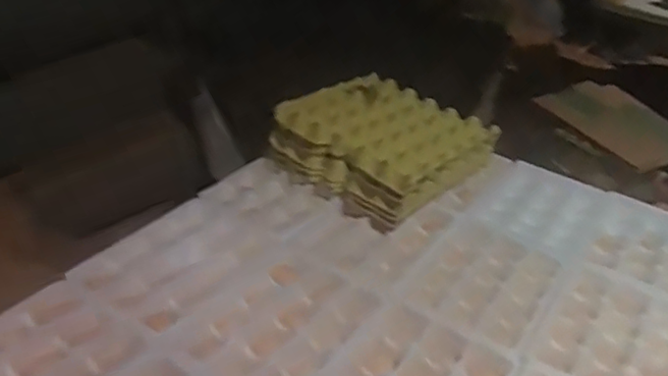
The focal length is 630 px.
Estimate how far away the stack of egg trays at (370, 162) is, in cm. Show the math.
Endpoints: (279, 103), (458, 184)
Real size ≈ 34.4 cm
Size in the image = √((458 − 279)² + (184 − 103)²) = 196 px
Distance from the camera = focal length × real size ÷ size in the image = 630 × 34.4 ÷ 196 = 110.6 cm
